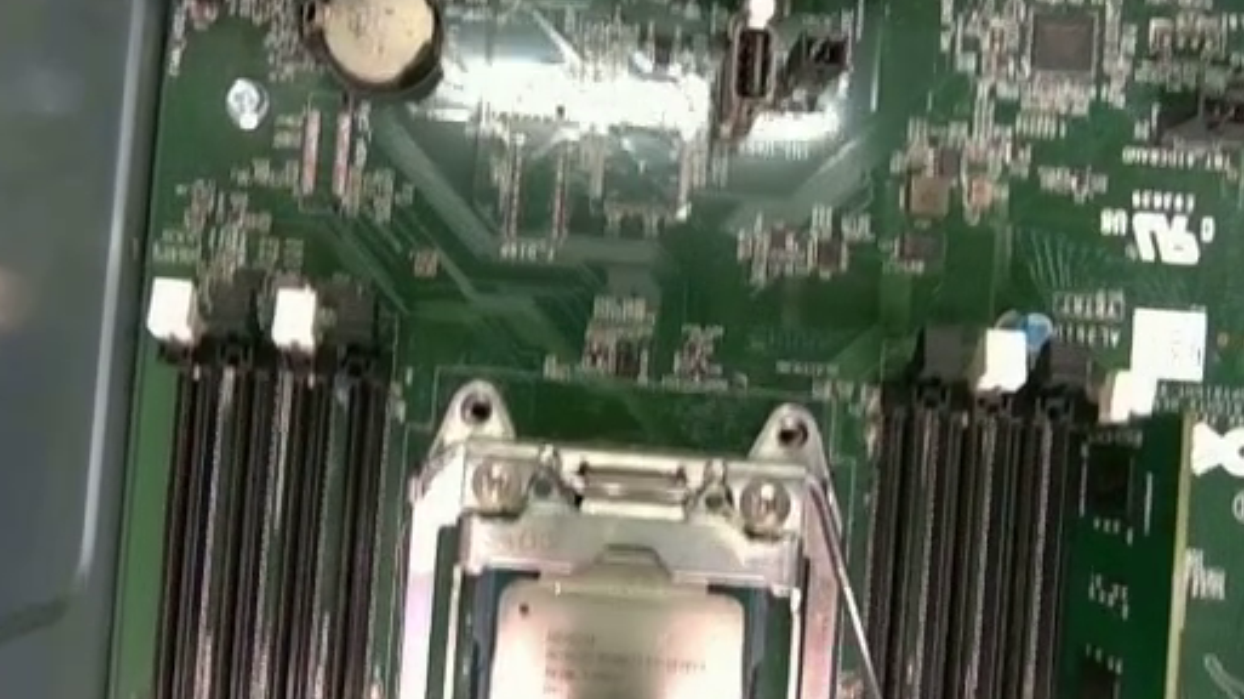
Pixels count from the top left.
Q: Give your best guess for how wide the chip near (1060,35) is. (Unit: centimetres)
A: About 1.1 cm.
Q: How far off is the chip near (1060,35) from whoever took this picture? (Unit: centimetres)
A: About 17.1 cm.
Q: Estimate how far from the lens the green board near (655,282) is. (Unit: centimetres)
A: About 17.2 cm.
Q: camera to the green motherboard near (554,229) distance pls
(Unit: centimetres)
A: About 17.2 cm.
